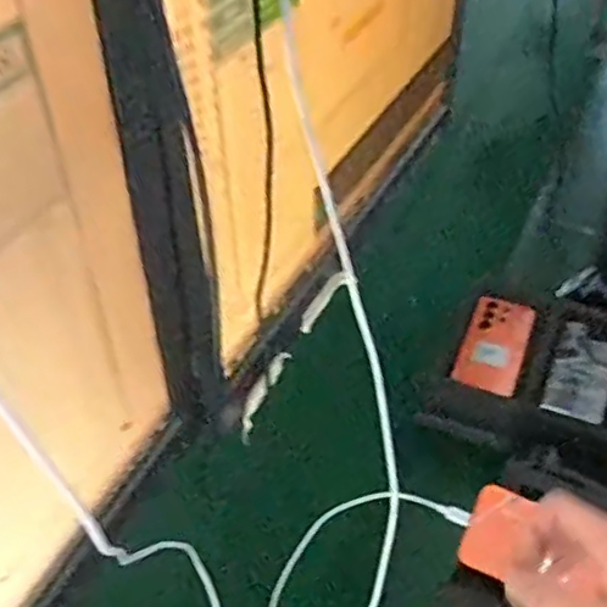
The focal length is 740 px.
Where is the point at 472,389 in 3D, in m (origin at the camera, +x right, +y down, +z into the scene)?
(0.212, 0.109, 0.905)

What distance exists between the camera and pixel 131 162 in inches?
11.28

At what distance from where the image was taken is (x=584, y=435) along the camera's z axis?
2.758ft

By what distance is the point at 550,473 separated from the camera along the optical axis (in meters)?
0.854

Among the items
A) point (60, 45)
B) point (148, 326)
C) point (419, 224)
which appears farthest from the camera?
point (419, 224)

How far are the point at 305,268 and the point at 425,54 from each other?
0.627 feet

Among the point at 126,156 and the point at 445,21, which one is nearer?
the point at 126,156

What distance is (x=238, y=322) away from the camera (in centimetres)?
41.0

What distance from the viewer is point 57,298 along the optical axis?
0.276 m

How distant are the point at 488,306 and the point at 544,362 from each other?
0.121m

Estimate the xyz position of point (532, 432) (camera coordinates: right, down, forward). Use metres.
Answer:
(0.281, 0.158, 0.870)

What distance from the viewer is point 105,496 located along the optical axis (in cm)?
35.4

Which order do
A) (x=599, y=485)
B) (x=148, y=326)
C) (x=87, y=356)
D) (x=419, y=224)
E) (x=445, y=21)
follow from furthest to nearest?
(x=419, y=224) > (x=599, y=485) > (x=445, y=21) > (x=148, y=326) > (x=87, y=356)

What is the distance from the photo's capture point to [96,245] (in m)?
0.288

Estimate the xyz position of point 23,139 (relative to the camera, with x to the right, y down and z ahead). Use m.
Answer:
(-0.077, -0.044, 0.238)

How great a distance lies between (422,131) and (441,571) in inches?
13.47

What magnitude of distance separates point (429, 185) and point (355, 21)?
630 mm

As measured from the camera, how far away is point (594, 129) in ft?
4.613

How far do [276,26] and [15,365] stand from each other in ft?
0.593

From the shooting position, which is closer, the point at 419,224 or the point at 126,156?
the point at 126,156

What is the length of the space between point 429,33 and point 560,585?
15.06 inches

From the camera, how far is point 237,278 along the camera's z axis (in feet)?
1.290

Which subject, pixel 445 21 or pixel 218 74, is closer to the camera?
pixel 218 74
